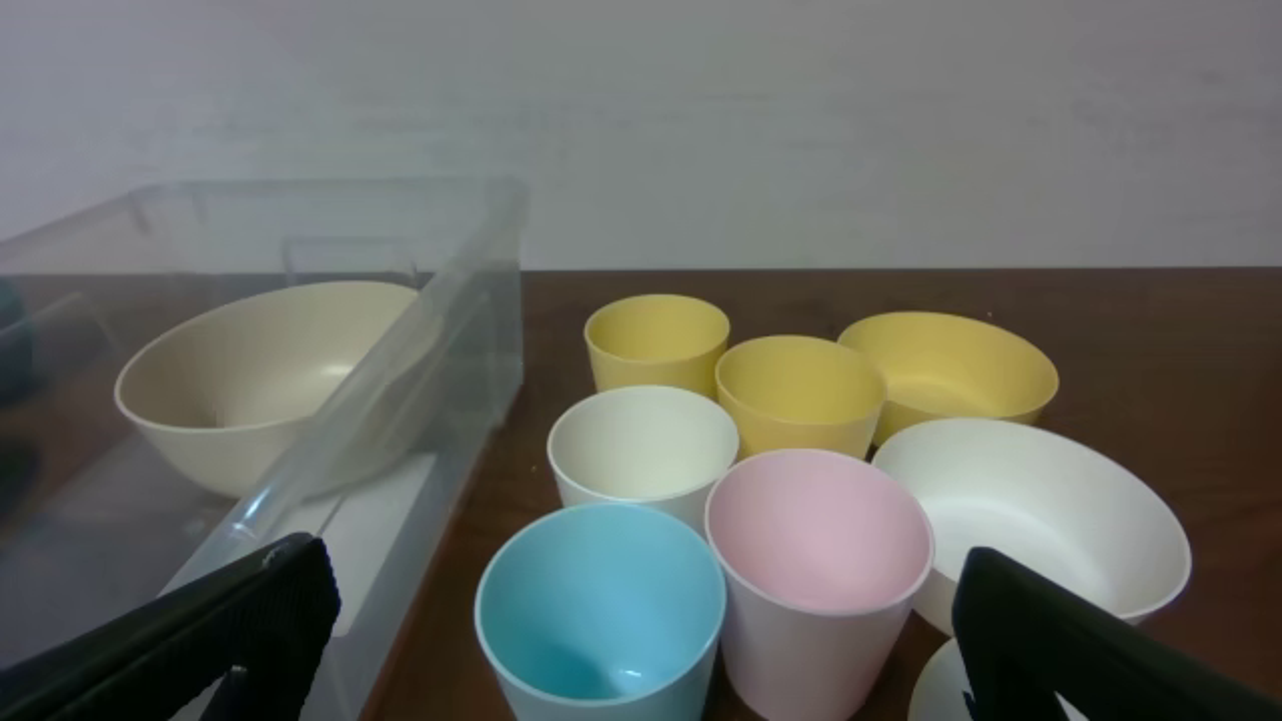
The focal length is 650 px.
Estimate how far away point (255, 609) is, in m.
0.072
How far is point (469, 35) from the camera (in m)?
0.527
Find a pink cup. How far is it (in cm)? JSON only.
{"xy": [822, 541], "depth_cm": 26.1}
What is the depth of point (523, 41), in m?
0.527
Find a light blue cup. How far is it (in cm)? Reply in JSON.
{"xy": [603, 581], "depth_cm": 24.4}
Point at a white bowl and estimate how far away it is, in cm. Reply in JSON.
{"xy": [1022, 493], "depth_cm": 32.2}
